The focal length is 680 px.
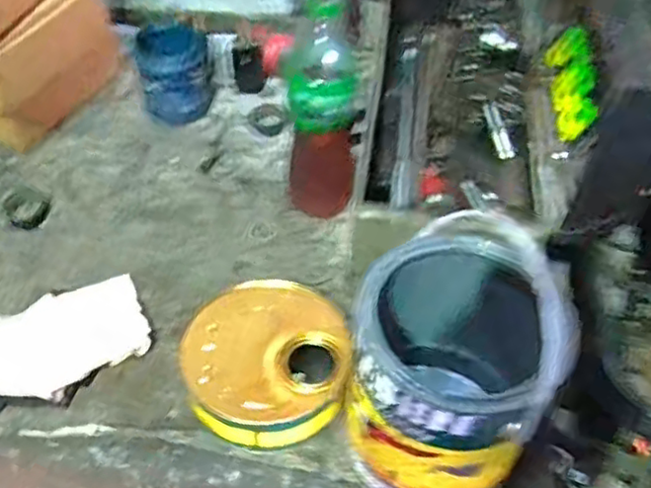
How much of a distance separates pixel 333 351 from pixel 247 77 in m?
0.52

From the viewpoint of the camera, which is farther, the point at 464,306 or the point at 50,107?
the point at 50,107

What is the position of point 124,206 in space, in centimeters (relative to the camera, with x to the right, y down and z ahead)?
(-25.0, -4.4, 86.1)

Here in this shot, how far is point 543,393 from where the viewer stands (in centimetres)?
46.2

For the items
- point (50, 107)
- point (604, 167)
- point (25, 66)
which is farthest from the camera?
point (50, 107)

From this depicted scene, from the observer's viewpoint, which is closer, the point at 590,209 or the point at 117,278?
the point at 590,209

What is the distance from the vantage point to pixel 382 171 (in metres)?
0.82

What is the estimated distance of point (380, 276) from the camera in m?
0.53

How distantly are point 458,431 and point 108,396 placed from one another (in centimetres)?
39.0

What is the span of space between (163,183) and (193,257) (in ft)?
0.42

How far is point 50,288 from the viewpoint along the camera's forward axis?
2.525ft

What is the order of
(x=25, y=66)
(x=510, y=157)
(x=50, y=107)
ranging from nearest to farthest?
(x=510, y=157) → (x=25, y=66) → (x=50, y=107)

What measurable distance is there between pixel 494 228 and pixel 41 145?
2.250ft

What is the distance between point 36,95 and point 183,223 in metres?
0.27

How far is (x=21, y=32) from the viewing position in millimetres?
827

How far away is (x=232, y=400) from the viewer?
63.3 centimetres

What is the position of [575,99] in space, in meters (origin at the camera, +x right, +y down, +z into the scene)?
(0.280, -0.159, 0.766)

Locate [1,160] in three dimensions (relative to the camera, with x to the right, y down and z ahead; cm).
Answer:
(-42.6, -10.7, 91.8)

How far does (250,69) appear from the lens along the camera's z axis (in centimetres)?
101.9

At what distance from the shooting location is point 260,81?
1.03 metres

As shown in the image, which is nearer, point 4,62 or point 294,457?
point 294,457

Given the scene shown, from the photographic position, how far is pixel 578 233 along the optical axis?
64.5 centimetres

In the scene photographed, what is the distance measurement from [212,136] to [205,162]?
0.05 m
